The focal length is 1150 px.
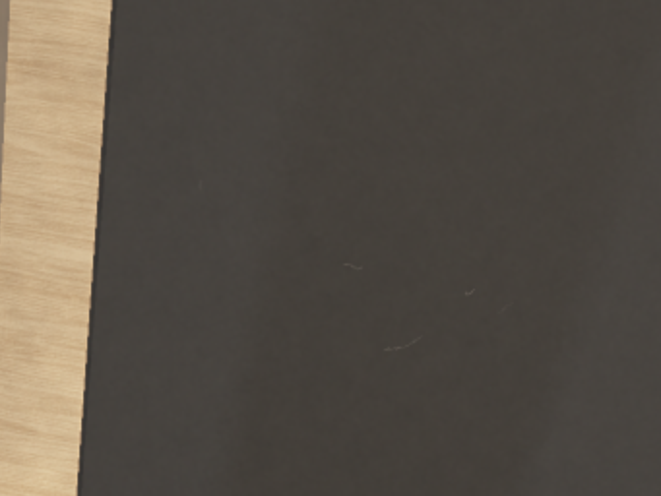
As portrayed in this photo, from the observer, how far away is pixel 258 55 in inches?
10.50

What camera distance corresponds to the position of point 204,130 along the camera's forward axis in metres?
0.273

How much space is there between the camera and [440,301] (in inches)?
10.76

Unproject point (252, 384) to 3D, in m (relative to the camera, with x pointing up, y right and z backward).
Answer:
(-0.034, -0.019, -0.286)

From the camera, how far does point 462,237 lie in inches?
10.58

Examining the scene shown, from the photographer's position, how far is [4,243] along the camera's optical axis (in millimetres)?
1097

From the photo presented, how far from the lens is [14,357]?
1123 mm

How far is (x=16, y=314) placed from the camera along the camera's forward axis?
3.650 feet

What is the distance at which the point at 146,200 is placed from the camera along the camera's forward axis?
279 millimetres

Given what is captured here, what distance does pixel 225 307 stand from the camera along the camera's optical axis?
0.282 metres
